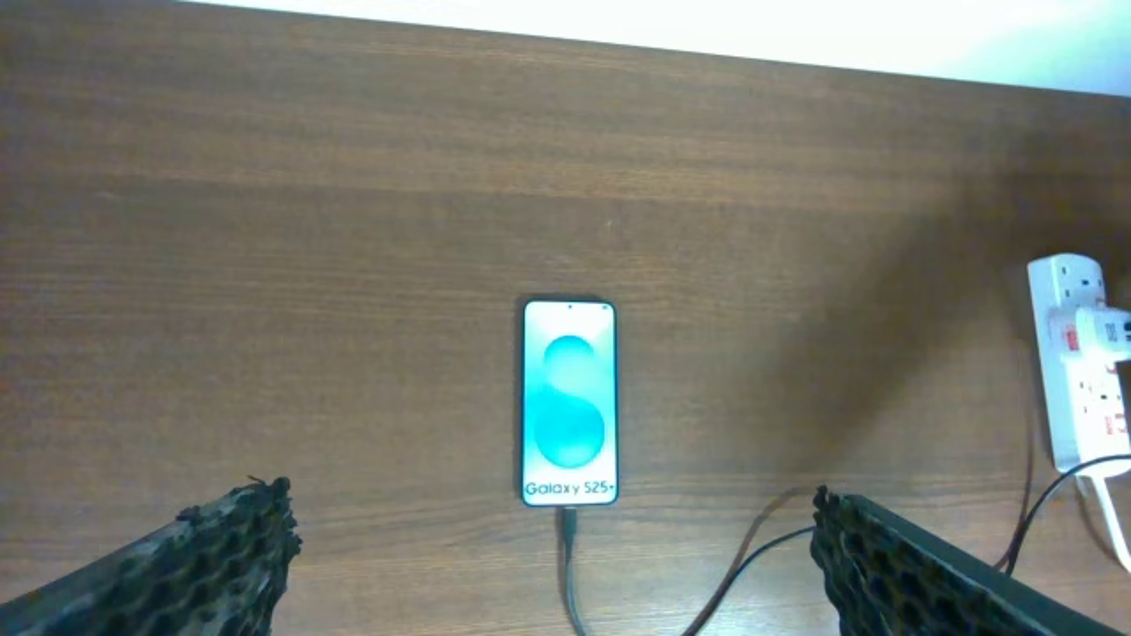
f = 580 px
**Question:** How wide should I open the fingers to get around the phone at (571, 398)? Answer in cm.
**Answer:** Roughly 8 centimeters

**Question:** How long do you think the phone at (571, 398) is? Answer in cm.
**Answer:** Roughly 16 centimeters

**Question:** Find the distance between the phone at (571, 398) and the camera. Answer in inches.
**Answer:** Roughly 18 inches

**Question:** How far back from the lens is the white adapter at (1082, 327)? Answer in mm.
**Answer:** Roughly 503 millimeters

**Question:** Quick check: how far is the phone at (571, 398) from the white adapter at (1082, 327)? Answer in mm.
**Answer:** Roughly 460 millimeters

